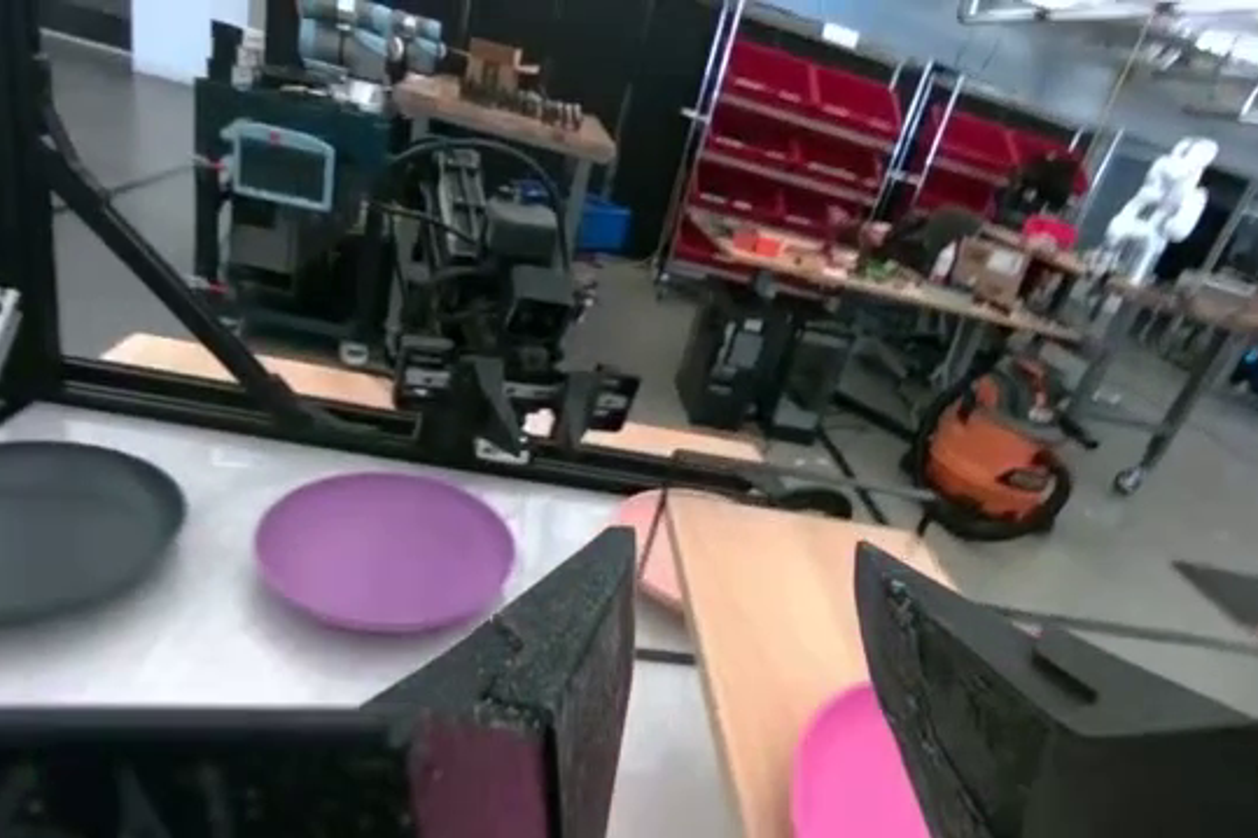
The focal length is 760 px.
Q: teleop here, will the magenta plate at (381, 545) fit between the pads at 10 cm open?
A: no
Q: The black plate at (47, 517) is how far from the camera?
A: 53.4 cm
